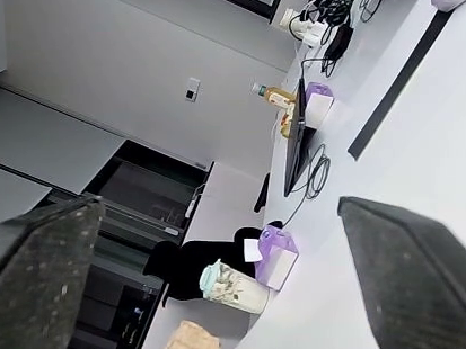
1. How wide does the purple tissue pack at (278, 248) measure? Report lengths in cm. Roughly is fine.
7
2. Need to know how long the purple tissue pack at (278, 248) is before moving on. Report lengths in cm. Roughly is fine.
12
